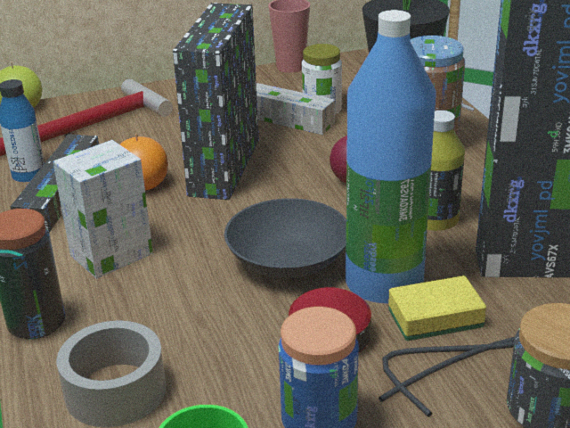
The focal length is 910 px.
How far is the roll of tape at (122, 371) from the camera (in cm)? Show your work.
True size ~ 9.5 cm
Edges: (60, 384), (162, 363)
Size in pixels = sqrt((162 - 60)**2 + (384 - 363)**2) = 104 px
Depth = focal length * true size / size in pixels = 910 * 9.5 / 104 = 83.1 cm
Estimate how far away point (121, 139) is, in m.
1.345
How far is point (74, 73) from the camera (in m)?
1.543
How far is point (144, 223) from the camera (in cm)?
106.1
